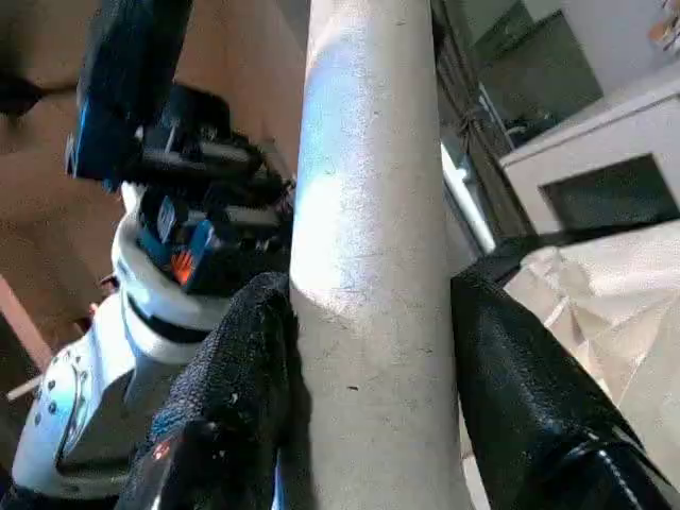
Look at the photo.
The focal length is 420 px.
[request] Is the camera more than 10 cm away from the spot at (488, 345)? Yes or no?
[reply] No.
[request] If you stretched a string from the tube at (367, 213) straight to the spot at (411, 296), how long would it be in centimetres? A rough figure will do. Number only.
[reply] 2
[request] How far is the spot at (380, 148) from the spot at (351, 217) in centimetres? A rough figure will do. Number only.
[reply] 2
[request] Estimate the distance from the camera to the tube at (367, 213). [centimetres] A rough figure will do. Number only.
[reply] 9
[request] What distance separates the spot at (380, 148) from the camera in centimetres? A rough figure will do. Number only.
[reply] 10
[request] The spot at (494, 370) and the spot at (407, 104): which one is nearer to the camera?
[reply] spot at (494, 370)
[request] the depth at the spot at (351, 217) in centimetres? A rough figure will do. Number only.
[reply] 9
[request] Let me know the depth of the spot at (411, 296). [centimetres] A rough figure will do. Number only.
[reply] 9
